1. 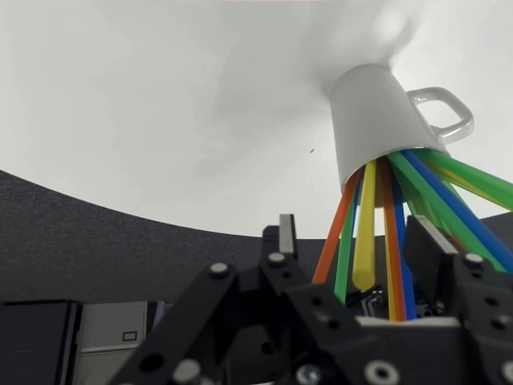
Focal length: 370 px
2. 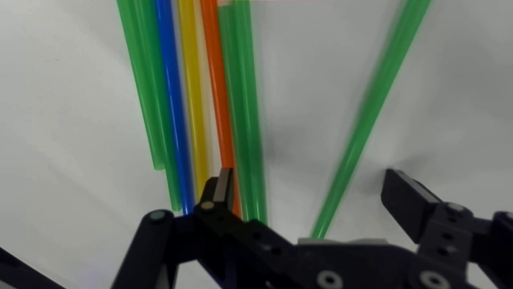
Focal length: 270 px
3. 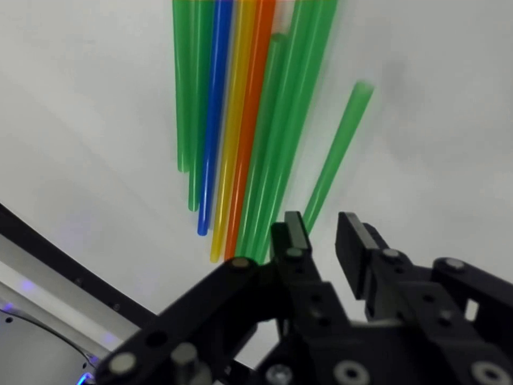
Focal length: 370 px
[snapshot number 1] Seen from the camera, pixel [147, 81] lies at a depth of 31.7cm.
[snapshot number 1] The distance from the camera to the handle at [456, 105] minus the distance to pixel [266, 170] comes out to -15.6cm.
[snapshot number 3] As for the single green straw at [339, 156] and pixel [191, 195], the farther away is pixel [191, 195].
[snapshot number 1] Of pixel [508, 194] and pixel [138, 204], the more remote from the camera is pixel [138, 204].
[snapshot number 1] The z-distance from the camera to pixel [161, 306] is 307.6cm.
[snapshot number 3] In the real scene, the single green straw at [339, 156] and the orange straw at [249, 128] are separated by 4.9cm, point to point.
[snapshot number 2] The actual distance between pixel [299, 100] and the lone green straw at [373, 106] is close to 3.7cm.
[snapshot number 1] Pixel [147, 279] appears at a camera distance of 264.7cm.
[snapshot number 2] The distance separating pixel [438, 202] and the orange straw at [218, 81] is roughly 11.6cm.
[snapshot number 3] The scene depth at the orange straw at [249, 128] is 19.2cm.
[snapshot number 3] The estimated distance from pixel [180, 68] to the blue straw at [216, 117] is 3.0cm.
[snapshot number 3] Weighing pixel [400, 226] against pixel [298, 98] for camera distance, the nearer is pixel [298, 98].
